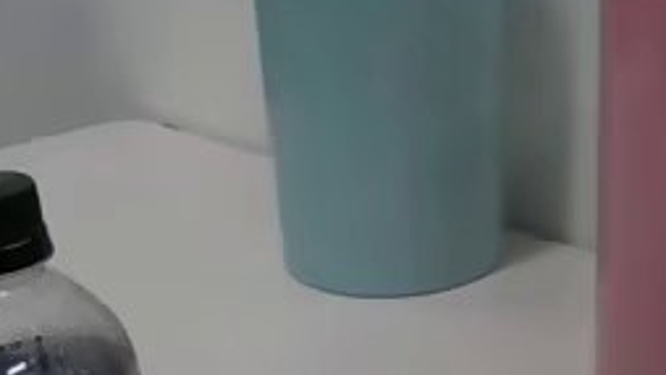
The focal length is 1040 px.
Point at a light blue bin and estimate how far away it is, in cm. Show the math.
Location: (378, 61)
Edges: (268, 99), (499, 99)
Apparent span = 499 - 268 = 231 px
Real span: about 14.1 cm
Distance = focal length * real span / apparent span = 1040 * 14.1 / 231 = 63.5 cm
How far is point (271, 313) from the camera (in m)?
0.638
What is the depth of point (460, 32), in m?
0.590
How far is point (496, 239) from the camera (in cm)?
67.7
